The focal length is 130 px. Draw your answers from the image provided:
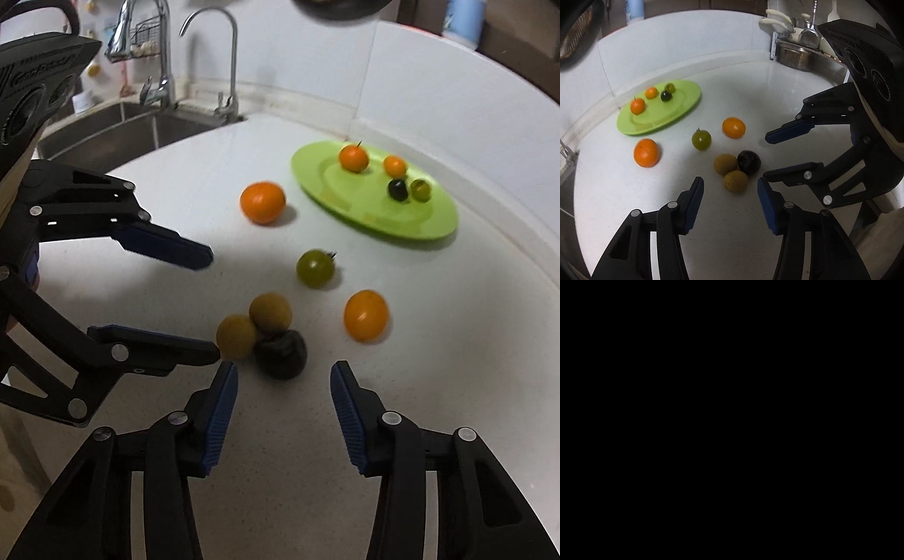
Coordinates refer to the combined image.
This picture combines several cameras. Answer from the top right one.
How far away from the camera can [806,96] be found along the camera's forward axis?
12.03 inches

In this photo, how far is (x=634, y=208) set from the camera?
0.413 ft

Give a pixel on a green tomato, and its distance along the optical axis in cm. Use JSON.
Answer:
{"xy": [701, 140], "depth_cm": 17.4}

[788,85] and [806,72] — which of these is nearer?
[788,85]

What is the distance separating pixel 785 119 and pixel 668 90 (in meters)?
0.279

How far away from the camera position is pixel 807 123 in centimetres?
11.8

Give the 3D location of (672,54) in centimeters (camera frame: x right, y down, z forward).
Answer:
(-18.3, -29.1, 31.8)

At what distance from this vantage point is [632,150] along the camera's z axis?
188mm

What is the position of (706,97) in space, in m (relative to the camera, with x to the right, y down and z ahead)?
(-0.054, -0.110, 0.284)

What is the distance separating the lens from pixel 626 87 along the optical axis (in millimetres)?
282

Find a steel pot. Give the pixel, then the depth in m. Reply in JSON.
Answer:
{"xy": [794, 56], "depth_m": 0.444}

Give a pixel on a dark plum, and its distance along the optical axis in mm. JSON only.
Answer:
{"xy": [749, 162], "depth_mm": 148}

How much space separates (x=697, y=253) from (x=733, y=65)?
0.571 meters

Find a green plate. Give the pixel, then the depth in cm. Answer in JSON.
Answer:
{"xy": [680, 105], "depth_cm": 25.7}

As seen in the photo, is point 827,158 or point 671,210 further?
point 827,158

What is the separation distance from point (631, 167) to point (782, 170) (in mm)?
214

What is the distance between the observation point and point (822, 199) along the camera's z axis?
0.073 metres

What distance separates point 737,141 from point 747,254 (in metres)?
0.152

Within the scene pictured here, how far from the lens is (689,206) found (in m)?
0.076

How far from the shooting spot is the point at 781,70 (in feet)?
1.464

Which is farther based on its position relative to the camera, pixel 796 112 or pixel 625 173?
pixel 796 112
